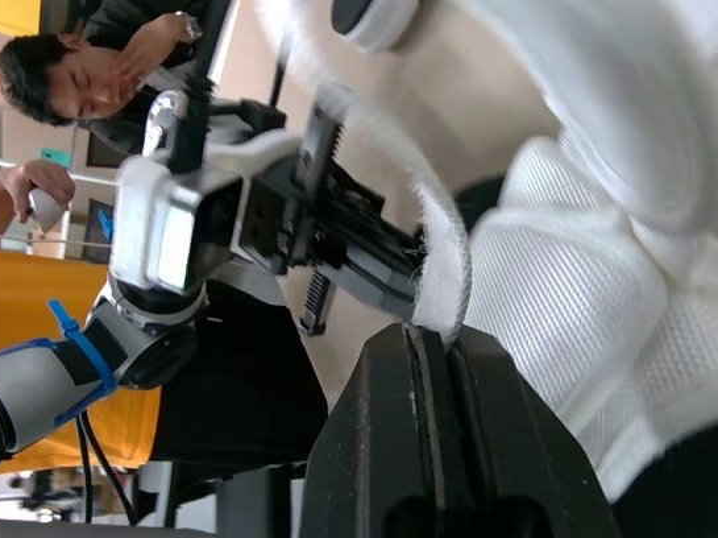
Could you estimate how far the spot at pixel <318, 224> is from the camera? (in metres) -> Approx. 0.225 metres
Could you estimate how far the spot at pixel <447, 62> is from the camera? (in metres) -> Approx. 0.283 metres
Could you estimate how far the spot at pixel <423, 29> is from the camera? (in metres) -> Approx. 0.305 metres
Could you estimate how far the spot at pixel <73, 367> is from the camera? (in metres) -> Approx. 0.343 metres
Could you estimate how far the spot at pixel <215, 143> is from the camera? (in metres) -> Approx. 0.227 metres
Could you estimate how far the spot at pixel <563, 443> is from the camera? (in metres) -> Approx. 0.062 metres
